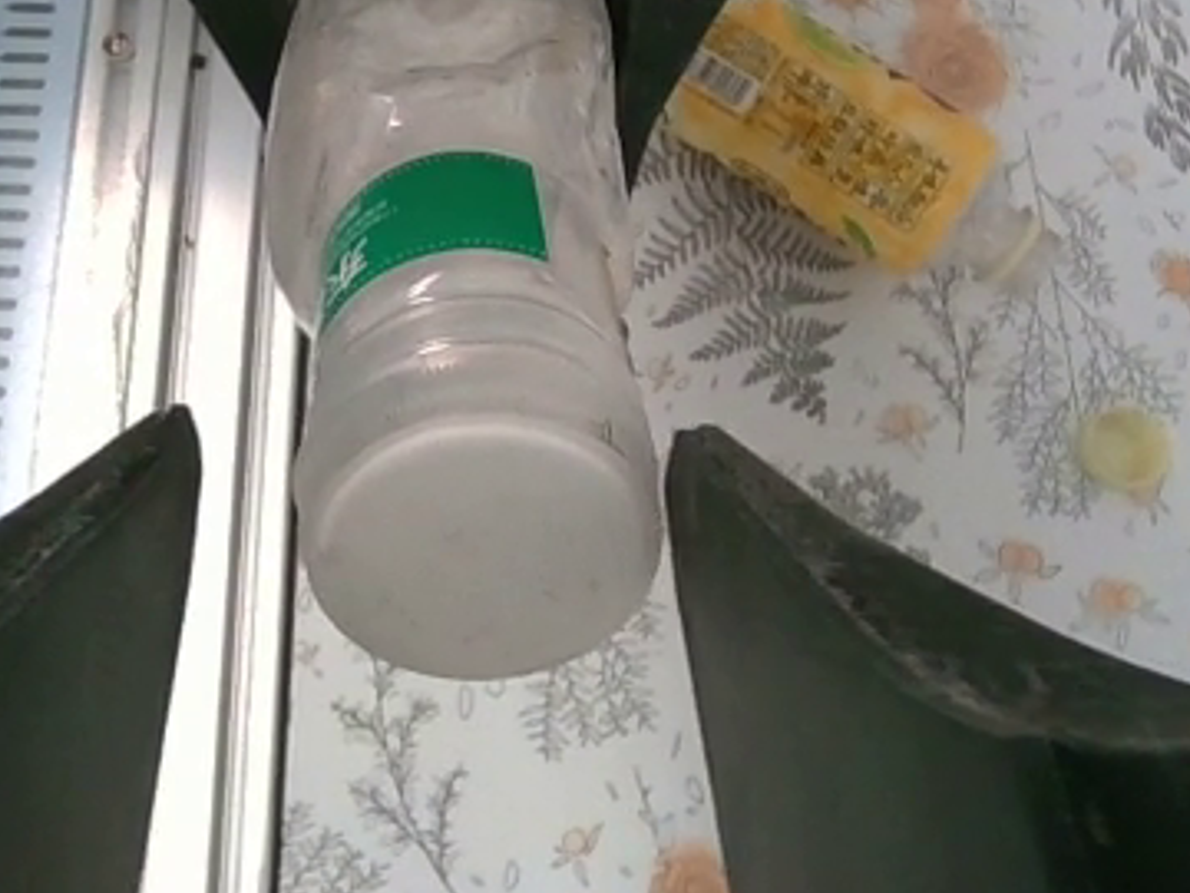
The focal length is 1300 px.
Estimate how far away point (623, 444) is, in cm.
13.9
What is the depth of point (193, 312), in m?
0.47
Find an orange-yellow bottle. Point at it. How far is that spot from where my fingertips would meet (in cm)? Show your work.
Where the fingertips would meet: at (430, 450), depth ≈ 14.9 cm
Orange-yellow bottle: at (781, 104), depth ≈ 45.3 cm
Forward = object depth - fingertip depth = 45.3 - 14.9 = 30.4 cm
Right of the fingertips ≈ 11.9 cm
Down from the fingertips ≈ -8.1 cm
Distance = √(forward² + right² + down²) = √(30.4² + 11.9² + (-8.1)²) = 33.6 cm
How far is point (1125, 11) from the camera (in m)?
0.54
